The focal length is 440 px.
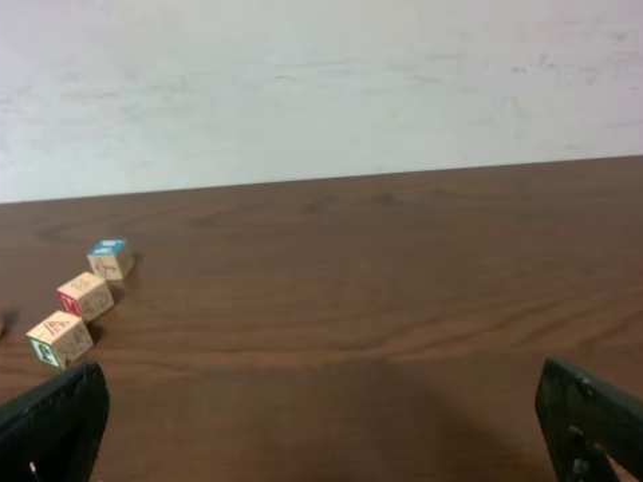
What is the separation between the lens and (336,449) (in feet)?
0.86

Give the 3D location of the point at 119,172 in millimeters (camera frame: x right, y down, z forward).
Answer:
(-279, -96, 595)

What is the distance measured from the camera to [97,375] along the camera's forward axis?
9.1 cm

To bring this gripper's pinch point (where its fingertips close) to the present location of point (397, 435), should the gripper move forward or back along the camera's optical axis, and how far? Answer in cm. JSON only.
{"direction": "forward", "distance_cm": 17.2}

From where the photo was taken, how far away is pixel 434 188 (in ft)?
1.84

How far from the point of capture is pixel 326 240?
0.47 meters

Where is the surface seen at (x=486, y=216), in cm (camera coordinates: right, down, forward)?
(18.6, -2.8, 49.1)

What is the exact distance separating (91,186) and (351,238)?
1.278 ft

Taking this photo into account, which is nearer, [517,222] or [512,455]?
[512,455]

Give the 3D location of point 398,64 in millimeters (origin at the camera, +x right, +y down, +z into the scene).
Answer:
(95, -218, 538)

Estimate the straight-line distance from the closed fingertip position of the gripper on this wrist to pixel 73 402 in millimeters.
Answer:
48

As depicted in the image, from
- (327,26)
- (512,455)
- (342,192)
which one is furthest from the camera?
(342,192)

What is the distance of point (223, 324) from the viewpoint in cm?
36.4

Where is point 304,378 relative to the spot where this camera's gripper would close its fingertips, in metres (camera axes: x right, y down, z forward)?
(-0.010, 0.063, 0.214)

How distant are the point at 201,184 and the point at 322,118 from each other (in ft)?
0.63

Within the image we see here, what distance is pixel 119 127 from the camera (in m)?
0.56

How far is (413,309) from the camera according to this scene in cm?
36.4

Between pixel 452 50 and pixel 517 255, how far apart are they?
0.27m

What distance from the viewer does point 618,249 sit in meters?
0.42

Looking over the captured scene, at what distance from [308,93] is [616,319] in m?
0.41

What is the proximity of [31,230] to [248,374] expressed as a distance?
39.2 cm

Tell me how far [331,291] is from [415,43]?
332mm

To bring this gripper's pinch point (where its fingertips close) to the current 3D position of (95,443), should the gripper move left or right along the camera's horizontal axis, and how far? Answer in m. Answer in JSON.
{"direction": "left", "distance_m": 0.046}

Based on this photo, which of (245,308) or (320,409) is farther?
(245,308)

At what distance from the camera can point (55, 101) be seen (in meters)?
0.54

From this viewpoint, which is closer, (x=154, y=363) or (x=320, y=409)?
(x=320, y=409)

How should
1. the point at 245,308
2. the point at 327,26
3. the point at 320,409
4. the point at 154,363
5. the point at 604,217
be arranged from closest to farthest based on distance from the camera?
1. the point at 320,409
2. the point at 154,363
3. the point at 245,308
4. the point at 604,217
5. the point at 327,26
